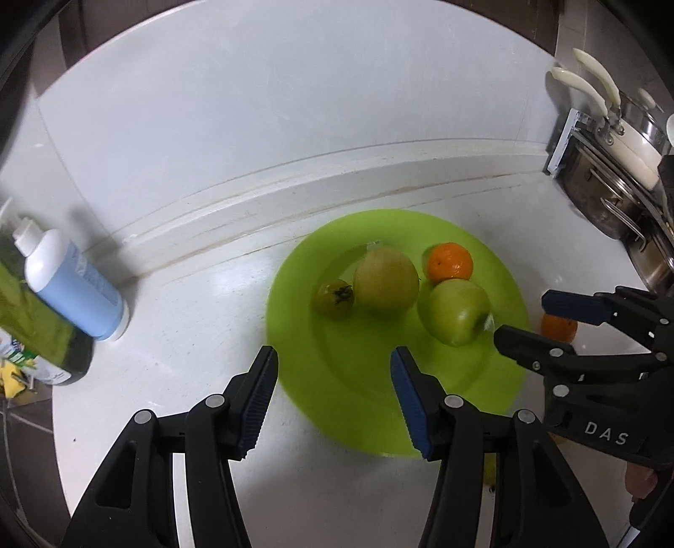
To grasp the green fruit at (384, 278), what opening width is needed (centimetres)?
About 4.9 cm
